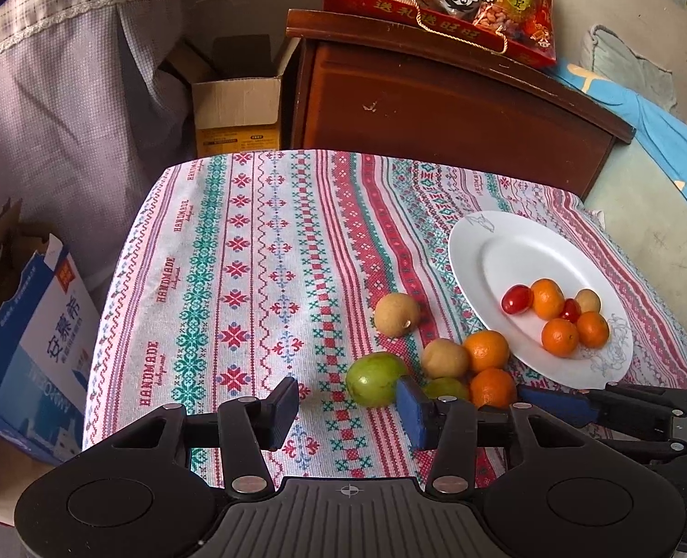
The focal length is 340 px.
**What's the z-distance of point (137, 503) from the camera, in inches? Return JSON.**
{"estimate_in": 1.8}

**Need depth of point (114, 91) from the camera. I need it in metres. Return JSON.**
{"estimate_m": 0.294}

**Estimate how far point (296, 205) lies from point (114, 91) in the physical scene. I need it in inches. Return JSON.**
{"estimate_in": 11.1}

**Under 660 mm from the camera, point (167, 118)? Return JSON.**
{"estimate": true}

